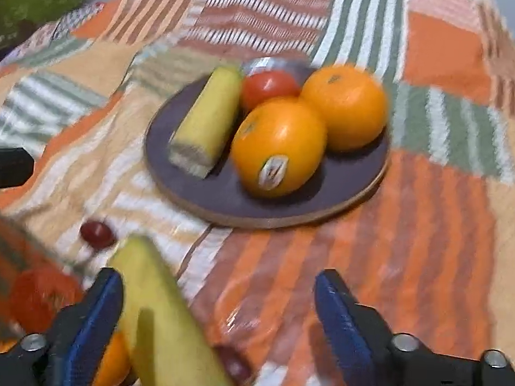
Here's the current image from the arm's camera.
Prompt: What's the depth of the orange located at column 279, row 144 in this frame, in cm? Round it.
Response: The orange located at column 279, row 144 sits about 19 centimetres away.

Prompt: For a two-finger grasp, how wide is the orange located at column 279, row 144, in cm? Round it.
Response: Around 6 centimetres across.

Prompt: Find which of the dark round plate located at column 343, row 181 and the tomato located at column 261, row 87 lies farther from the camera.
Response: The more distant is the tomato.

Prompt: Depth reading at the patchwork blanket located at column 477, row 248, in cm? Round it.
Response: The depth is 17 centimetres.

